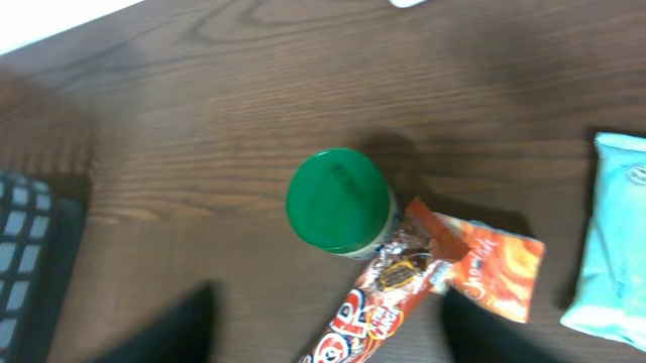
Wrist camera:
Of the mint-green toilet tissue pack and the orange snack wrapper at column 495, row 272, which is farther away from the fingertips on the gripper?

The mint-green toilet tissue pack

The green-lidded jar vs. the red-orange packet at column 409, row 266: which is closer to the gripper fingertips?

The green-lidded jar

